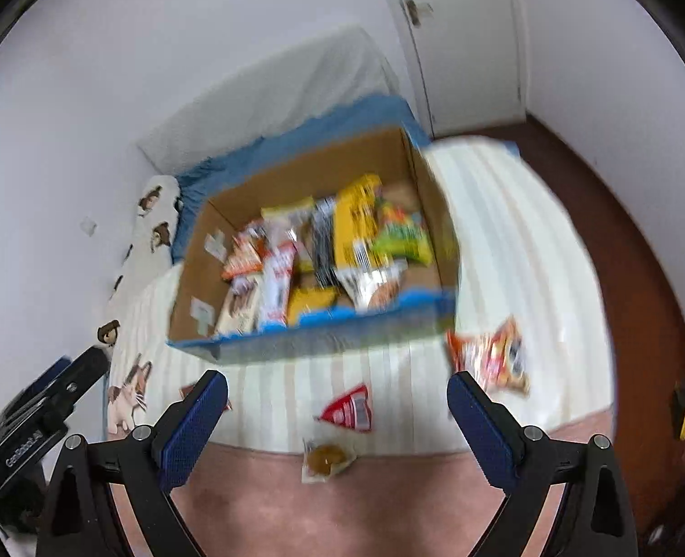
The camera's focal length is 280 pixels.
**Is there a cardboard box in view?**
Yes

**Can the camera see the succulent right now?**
No

**Is an orange chip bag in the frame?**
Yes

**What distance is there between the spot at pixel (x=398, y=135) and the spot at pixel (x=202, y=393) (meters)? Tell me briefly.**
It comes to 0.356 meters.

